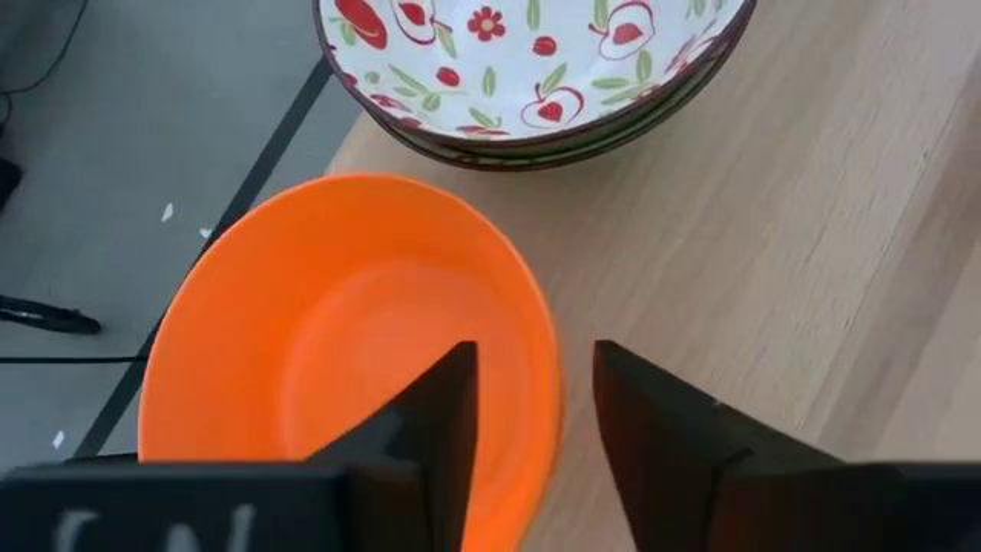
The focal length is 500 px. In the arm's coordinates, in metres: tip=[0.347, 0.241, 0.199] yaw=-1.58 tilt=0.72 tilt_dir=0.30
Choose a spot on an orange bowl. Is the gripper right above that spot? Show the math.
Orange bowl: pixel (362, 275)
Spot straight below the gripper: (571, 394)
Offset right in the picture ≈ -0.067 m
Offset up in the picture ≈ 0.040 m
Picture right, in the arm's axes = (cos(yaw), sin(yaw)) = (cos(-1.58), sin(-1.58)) = (-0.009, -1.000)
Picture up, in the arm's axes = (-sin(yaw), cos(yaw)) = (1.000, -0.009)
Move = offset right × picture right + offset up × picture up = -0.067 × (-0.009, -1.000) + 0.040 × (1.000, -0.009) = (0.041, 0.067) m
New position = tip + move = (0.347, 0.241) + (0.041, 0.067) = (0.388, 0.308) m
Distance to move = √(0.041² + 0.067²) = 0.079 m
Lined up (within 0.02 m)? 0.079 ≥ 0.02, so no
